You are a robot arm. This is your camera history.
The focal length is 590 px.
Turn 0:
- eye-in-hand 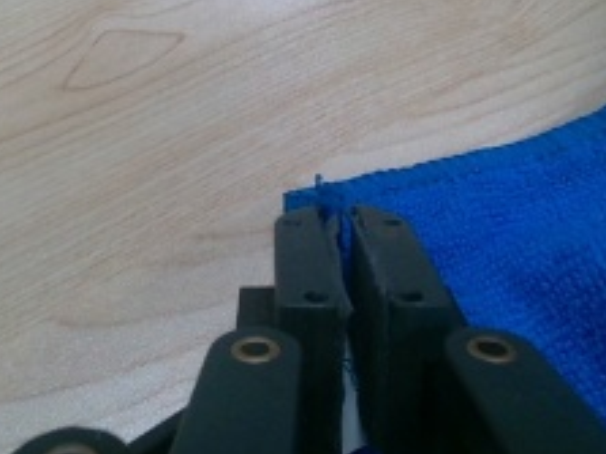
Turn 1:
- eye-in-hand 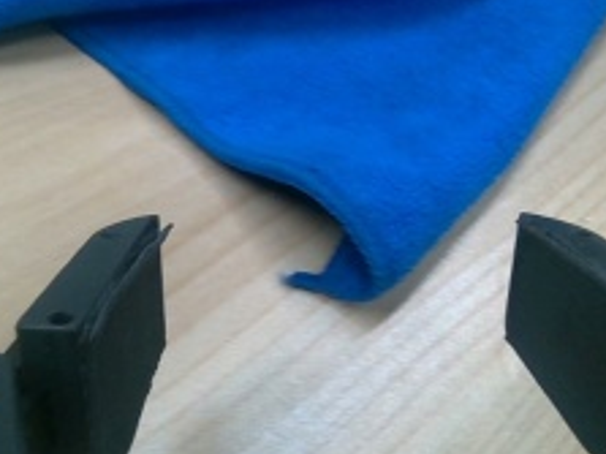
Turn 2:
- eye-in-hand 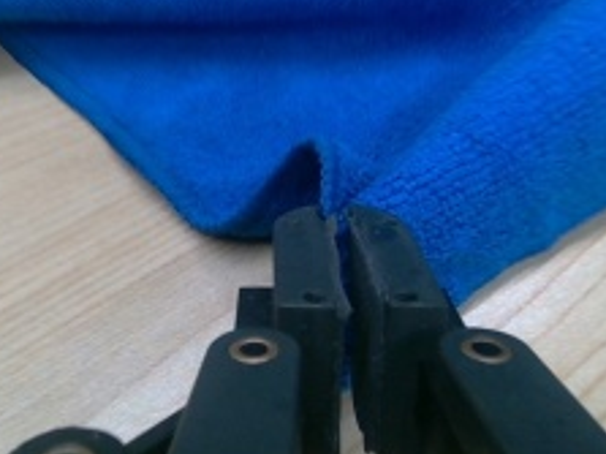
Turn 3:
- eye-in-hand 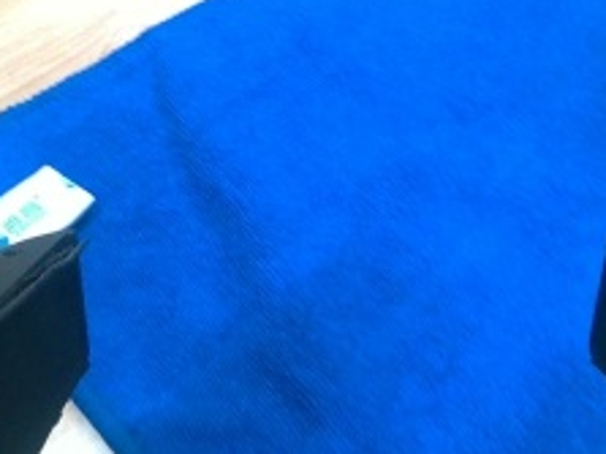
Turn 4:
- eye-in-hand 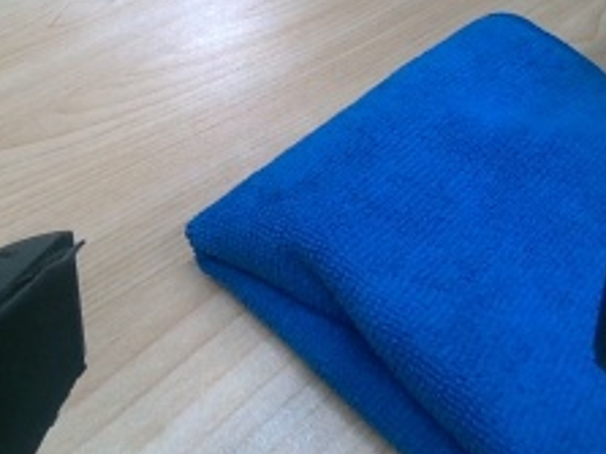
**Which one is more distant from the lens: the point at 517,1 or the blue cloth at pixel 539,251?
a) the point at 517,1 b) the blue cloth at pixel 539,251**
a

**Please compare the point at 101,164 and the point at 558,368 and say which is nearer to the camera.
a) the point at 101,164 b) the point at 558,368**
b

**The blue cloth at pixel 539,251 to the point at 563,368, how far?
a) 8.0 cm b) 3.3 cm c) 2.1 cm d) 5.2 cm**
b

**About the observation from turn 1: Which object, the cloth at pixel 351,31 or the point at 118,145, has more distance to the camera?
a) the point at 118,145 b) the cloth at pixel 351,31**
b

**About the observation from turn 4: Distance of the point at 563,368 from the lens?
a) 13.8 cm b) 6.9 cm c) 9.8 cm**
a

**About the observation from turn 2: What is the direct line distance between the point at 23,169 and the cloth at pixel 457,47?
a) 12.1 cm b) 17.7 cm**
a

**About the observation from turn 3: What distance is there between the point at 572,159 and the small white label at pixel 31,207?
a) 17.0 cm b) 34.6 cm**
a

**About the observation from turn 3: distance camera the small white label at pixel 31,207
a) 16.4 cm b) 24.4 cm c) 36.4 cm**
a

